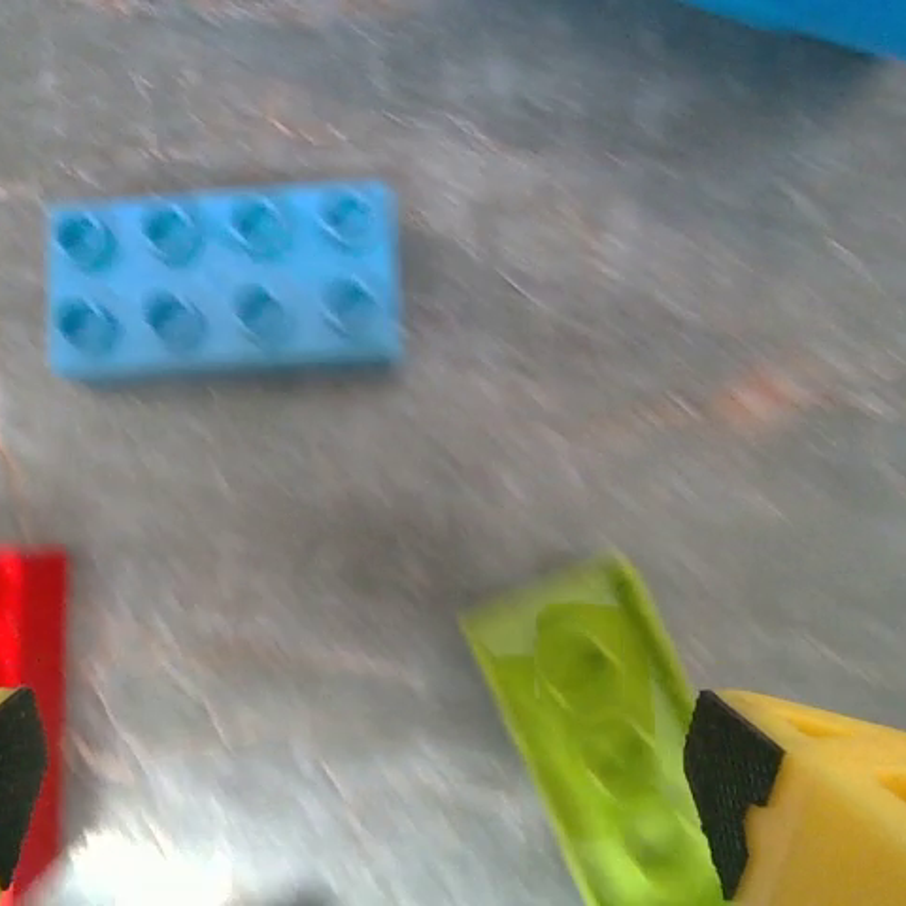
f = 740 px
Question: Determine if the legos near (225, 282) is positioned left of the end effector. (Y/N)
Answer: Y

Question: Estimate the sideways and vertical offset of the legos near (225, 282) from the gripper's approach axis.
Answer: 0.025 m left, 0.041 m up

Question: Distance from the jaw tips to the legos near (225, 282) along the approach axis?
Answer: roughly 0.064 m

